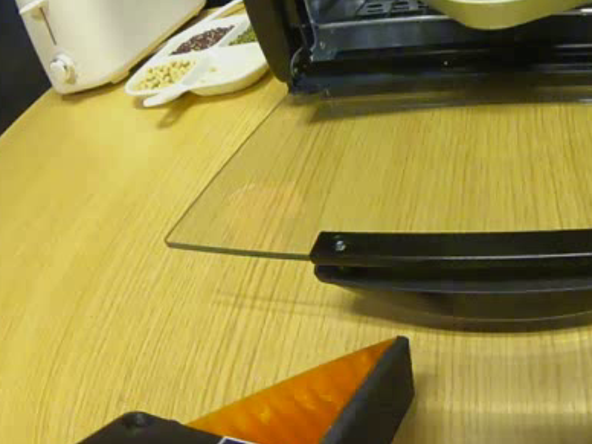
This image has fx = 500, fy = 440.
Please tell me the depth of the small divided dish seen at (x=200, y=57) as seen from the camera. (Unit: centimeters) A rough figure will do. About 40 cm.
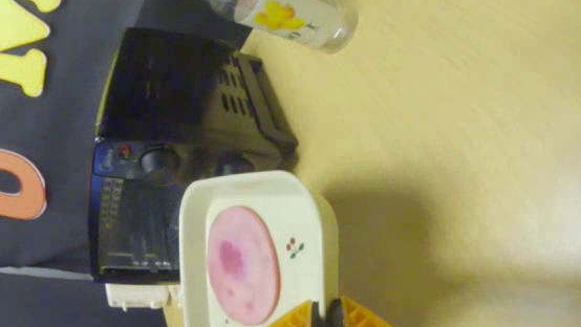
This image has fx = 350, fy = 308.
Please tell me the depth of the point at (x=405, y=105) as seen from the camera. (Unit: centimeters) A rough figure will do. About 24 cm.
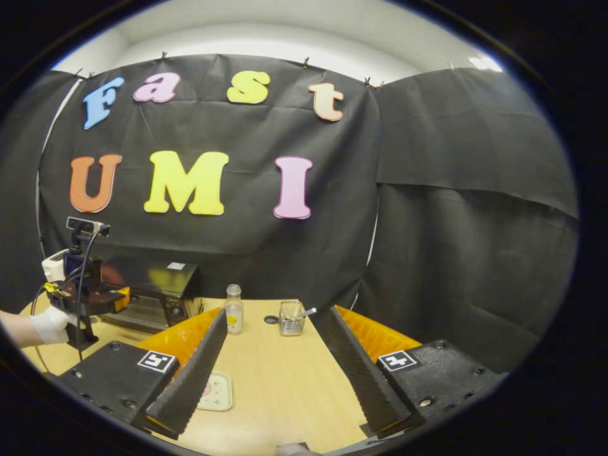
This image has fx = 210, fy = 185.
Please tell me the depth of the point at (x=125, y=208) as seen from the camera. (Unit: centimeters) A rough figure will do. About 57 cm.
